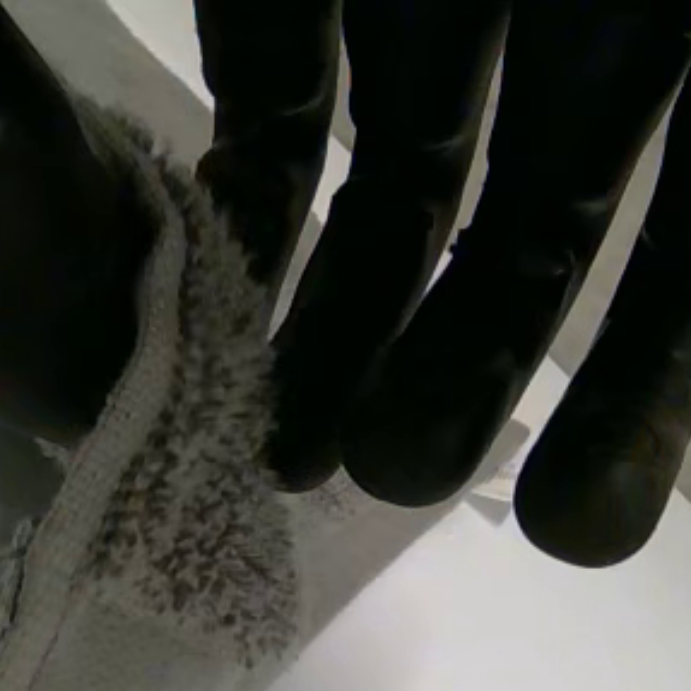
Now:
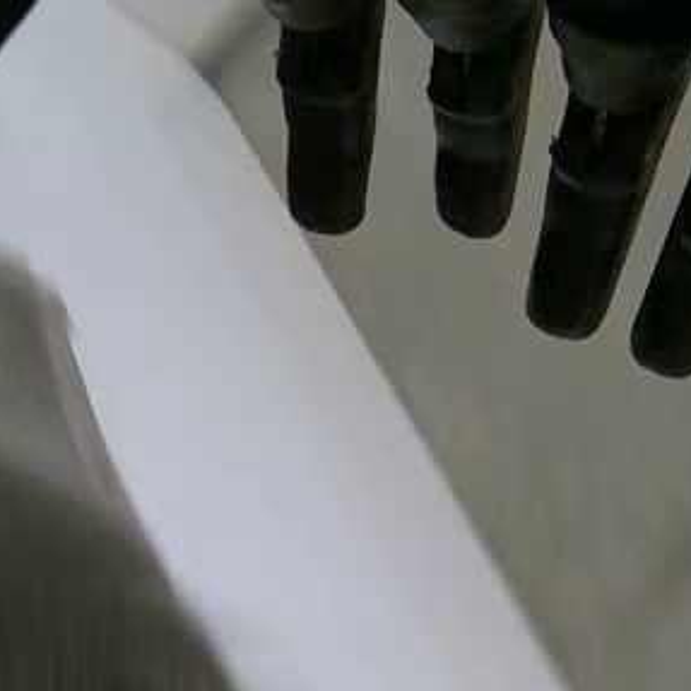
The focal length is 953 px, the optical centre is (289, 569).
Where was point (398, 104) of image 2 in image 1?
out of view
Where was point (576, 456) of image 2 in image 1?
out of view
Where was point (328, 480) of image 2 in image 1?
out of view
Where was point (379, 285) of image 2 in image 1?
out of view
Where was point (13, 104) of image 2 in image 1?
out of view
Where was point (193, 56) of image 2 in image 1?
out of view
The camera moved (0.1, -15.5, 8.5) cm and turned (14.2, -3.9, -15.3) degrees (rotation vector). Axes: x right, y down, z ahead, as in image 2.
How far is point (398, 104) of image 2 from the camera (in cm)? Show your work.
Same point in image 1: out of view, so can't triangulate
Depth ≈ 73.4 cm
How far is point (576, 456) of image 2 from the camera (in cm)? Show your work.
Same point in image 1: out of view, so can't triangulate
Depth ≈ 63.0 cm
